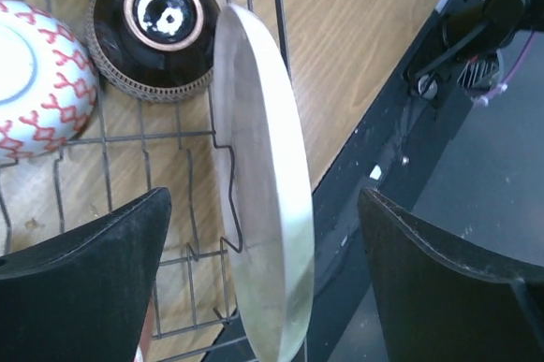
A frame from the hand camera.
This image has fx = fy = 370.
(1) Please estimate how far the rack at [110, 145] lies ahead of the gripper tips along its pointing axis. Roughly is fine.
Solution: 5 inches
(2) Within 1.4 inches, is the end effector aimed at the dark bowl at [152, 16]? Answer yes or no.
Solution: no
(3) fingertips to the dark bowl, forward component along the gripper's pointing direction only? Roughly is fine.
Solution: 6 inches
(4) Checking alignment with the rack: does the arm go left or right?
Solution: left
